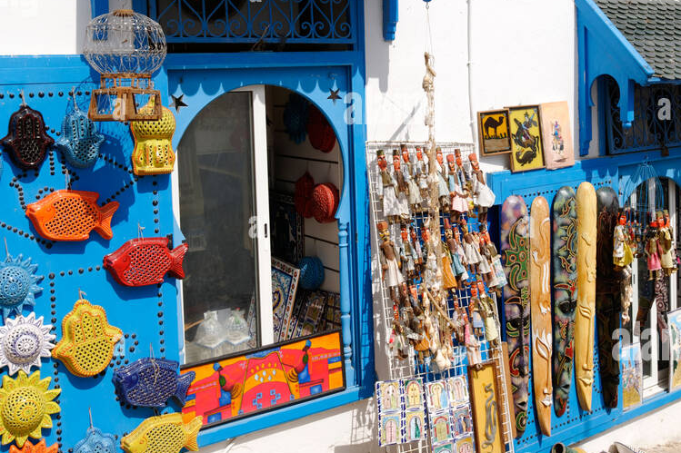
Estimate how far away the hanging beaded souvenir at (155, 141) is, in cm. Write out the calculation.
Edge pixels: (162, 106), (162, 174)
Real size ≈ 38.1 cm
Size in pixels = 174 - 106 = 68 px
Focal length ≈ 890 px
Depth = focal length × real size / size in pixels = 890 × 38.1 / 68 = 498.7 cm
